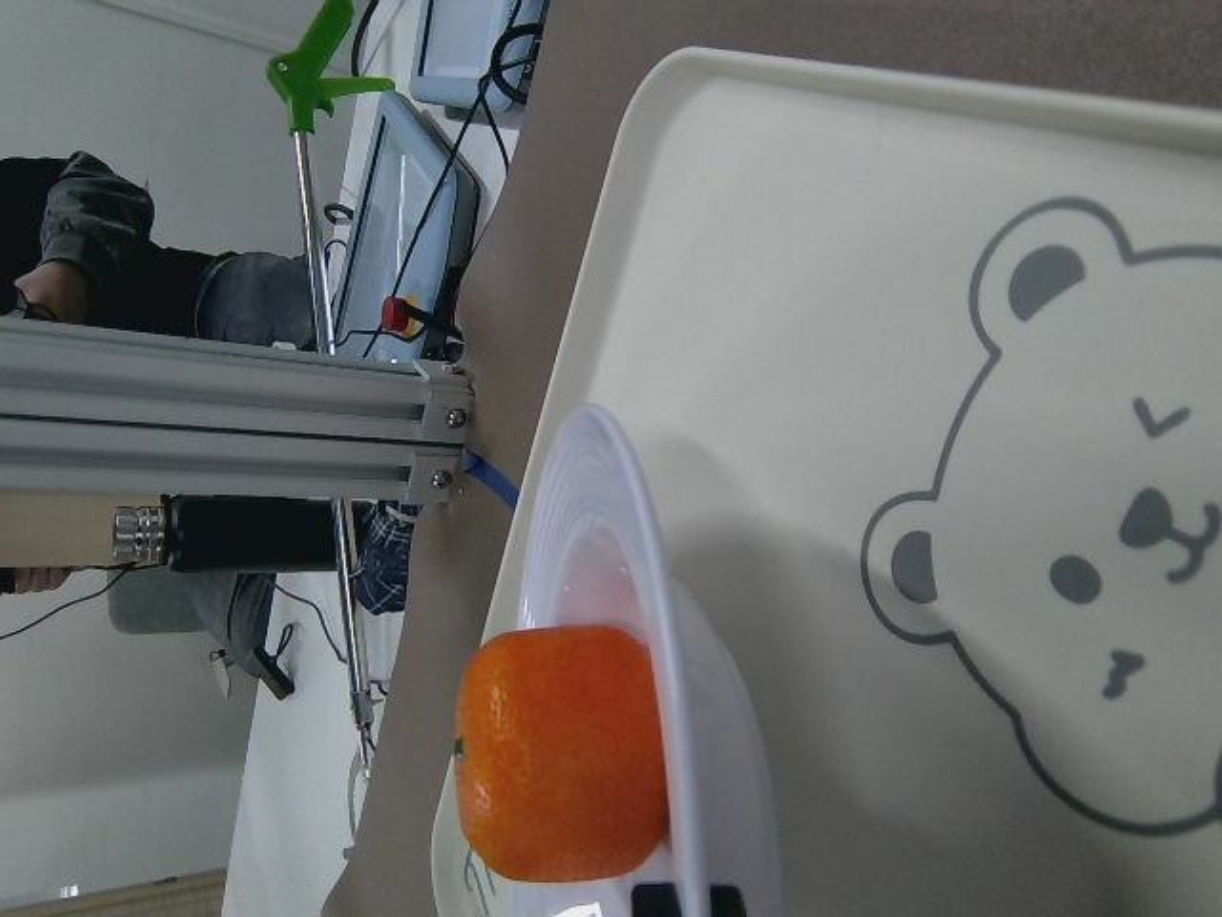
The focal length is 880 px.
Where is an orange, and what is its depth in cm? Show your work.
Location: (558, 746)
Edges: (549, 629), (568, 879)
Size in pixels = sqrt((568 - 549)^2 + (879 - 629)^2) = 251 px
Actual size: about 5.3 cm
Depth = focal length * actual size / size in pixels = 880 * 5.3 / 251 = 18.6 cm
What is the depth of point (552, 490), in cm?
28.8
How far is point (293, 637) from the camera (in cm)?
112.7
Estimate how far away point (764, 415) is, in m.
0.26
